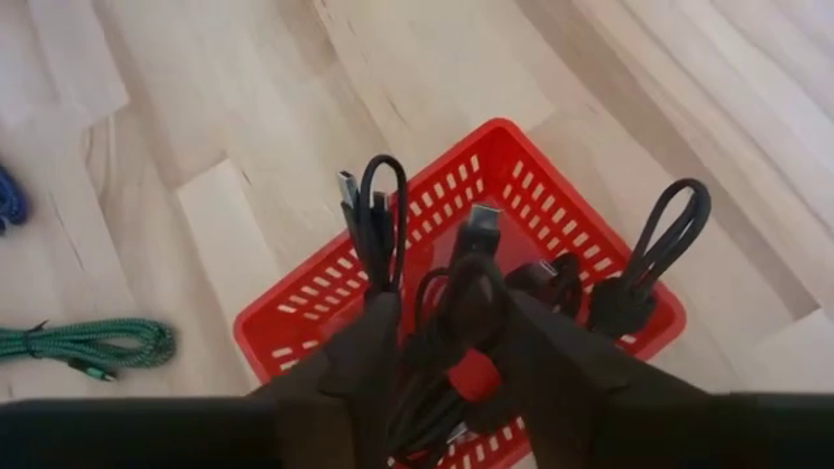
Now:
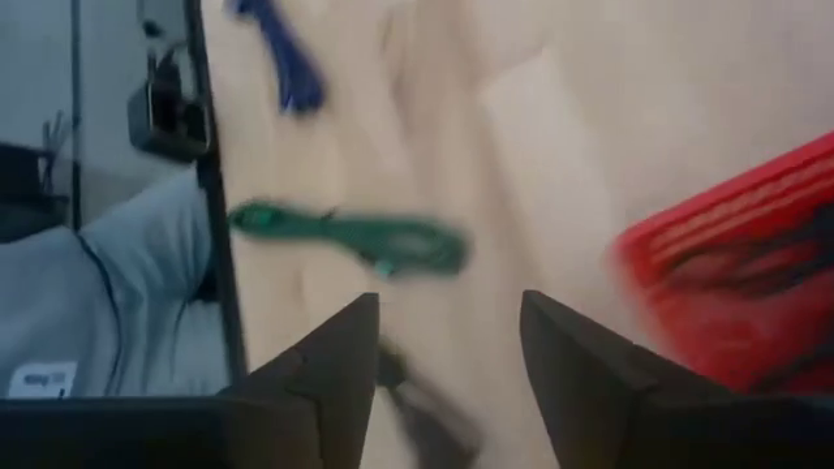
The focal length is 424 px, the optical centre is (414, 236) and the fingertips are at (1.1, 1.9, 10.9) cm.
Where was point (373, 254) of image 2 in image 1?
[83, 361]
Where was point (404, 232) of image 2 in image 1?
[113, 333]
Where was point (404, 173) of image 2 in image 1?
[114, 276]
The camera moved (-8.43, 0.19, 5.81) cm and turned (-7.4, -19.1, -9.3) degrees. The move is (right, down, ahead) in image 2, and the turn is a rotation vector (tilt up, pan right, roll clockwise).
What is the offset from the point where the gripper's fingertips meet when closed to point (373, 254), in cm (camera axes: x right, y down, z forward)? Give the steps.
In image 1: (83, 361)
Lens distortion: small
Without the rotation = (83, 361) rotated by (7.4, 19.1, 9.3) degrees = (264, 253)
Disparity in x = 264 − 373 = -109 px
Pixels from centre = 264 − 414 = -150 px
Depth = (focal length × move right − pixels from centre × move ahead) ÷ disparity = (424 × (-8.43) − (-150) × 5.81) ÷ (-109) = (-3574.32 − (-871.5)) ÷ (-109) = -2702.82 ÷ (-109) = 24.8 cm
Right of the camera = (x − centre x) × depth ÷ focal length = (373 − 414) × 24.8 ÷ 424 = -2.4 cm
Down from the camera = (y − centre y) × depth ÷ focal length = (254 − 236) × 24.8 ÷ 424 = 1.1 cm
From the fingertips = (right, down, depth) − fingertips = (-2.4, 1.1, 24.8) − (1.1, 1.9, 10.9) = (-3.5, -0.8, 13.9) cm
Would the fingertips close on that exact spot? no
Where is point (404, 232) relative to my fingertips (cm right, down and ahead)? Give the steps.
In image 1: (113, 333)
Lens distortion: small
Without the rotation = (113, 333) rotated by (7.4, 19.1, 9.3) degrees = (287, 235)
Disparity in x = 287 − 404 = -117 px
Pixels from centre = 287 − 414 = -127 px
Depth = (focal length × move right − pixels from centre × move ahead) ÷ disparity = (424 × (-8.43) − (-127) × 5.81) ÷ (-117) = (-3574.32 − (-737.87)) ÷ (-117) = -2836.45 ÷ (-117) = 24.2 cm
Right of the camera = (x − centre x) × depth ÷ focal length = (404 − 414) × 24.2 ÷ 424 = -0.6 cm
Down from the camera = (y − centre y) × depth ÷ focal length = (232 − 236) × 24.2 ÷ 424 = -0.2 cm
From the fingertips = (right, down, depth) − fingertips = (-0.6, -0.2, 24.2) − (1.1, 1.9, 10.9) = (-1.7, -2.1, 13.3) cm
Would the fingertips close on that exact spot? no
